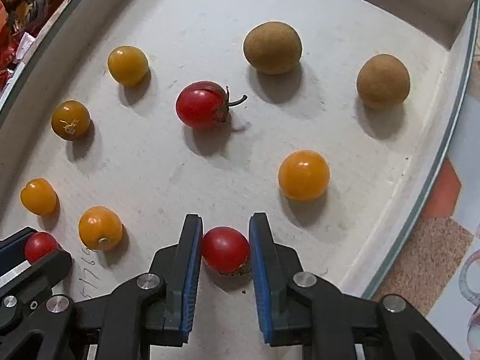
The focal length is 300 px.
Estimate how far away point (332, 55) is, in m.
0.138
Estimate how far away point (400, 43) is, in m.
0.131
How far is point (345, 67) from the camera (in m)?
0.135
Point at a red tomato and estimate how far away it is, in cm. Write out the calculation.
Position in the image: (203, 104)
Edges: (178, 95), (229, 117)
Span in pixels = sqrt((229 - 178)**2 + (117 - 95)**2) = 56 px
True span ~ 2.5 cm
Depth = focal length * true span / span in pixels = 300 * 2.5 / 56 = 13.4 cm
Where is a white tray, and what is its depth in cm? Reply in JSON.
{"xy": [445, 88], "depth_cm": 11.3}
